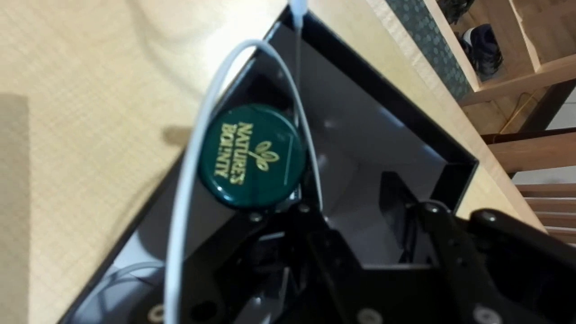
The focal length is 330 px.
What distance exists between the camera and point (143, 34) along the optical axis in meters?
0.213

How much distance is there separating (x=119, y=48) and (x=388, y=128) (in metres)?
0.173

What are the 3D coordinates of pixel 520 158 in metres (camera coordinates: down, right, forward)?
(-0.007, 0.351, 0.502)

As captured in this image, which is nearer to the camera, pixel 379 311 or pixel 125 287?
pixel 379 311

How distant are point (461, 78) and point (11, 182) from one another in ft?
2.555

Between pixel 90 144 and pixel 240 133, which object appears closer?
pixel 240 133

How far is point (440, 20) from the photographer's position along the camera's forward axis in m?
0.710

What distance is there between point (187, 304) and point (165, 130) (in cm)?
15.8

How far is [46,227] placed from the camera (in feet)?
0.634

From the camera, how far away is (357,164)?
0.842ft

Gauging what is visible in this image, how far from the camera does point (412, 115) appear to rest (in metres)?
0.164

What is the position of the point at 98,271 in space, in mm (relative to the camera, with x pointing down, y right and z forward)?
(67, -117, 202)

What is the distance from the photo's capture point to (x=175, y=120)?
0.219 metres

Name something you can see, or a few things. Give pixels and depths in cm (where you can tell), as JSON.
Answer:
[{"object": "cable", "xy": [191, 153]}, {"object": "green lid", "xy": [254, 155], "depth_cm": 13.2}]

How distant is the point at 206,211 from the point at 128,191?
0.165 feet

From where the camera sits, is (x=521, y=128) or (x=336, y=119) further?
(x=521, y=128)

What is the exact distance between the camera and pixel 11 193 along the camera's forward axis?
18.7 cm

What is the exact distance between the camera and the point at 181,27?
221mm
